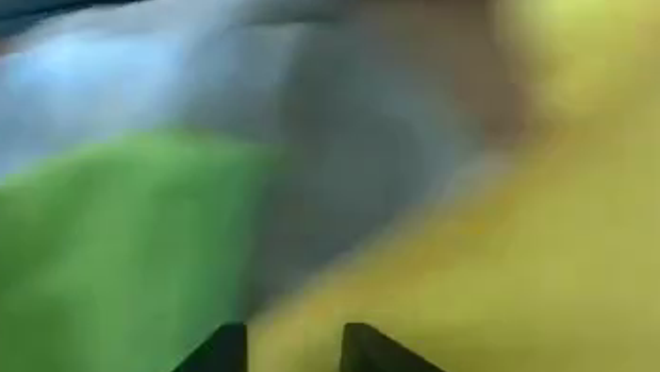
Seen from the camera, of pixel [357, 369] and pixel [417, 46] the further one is pixel [417, 46].
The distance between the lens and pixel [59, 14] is 27cm.
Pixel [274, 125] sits 18cm from the camera.
